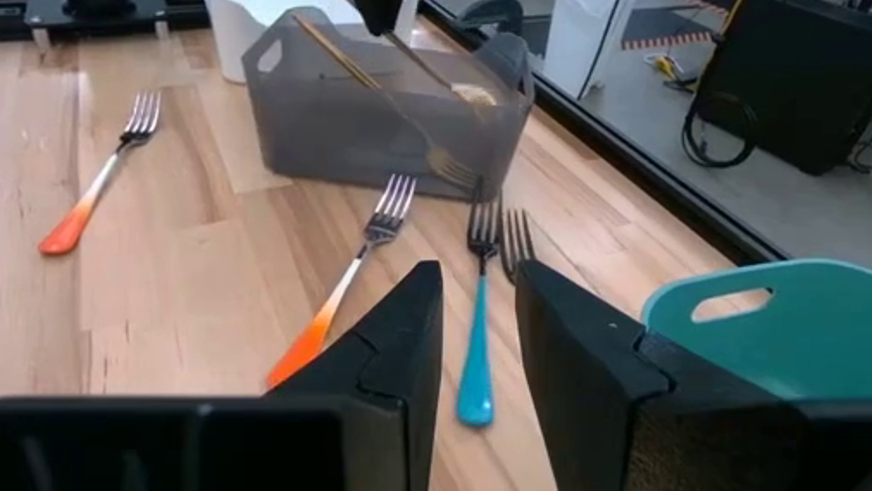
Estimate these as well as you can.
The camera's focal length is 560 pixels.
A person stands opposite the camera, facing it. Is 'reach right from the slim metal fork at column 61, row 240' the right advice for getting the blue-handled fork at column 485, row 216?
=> no
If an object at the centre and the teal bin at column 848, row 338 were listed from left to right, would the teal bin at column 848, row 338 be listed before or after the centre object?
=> after
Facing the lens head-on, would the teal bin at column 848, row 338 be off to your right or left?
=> left
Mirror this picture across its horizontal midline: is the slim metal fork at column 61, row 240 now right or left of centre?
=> left
